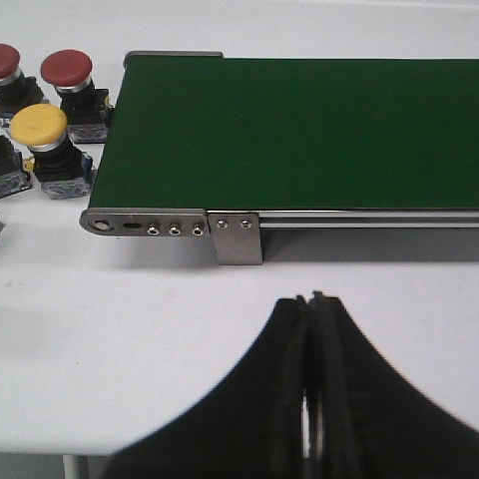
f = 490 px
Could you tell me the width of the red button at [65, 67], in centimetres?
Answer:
3.7 centimetres
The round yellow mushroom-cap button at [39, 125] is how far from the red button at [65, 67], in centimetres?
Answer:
6.0 centimetres
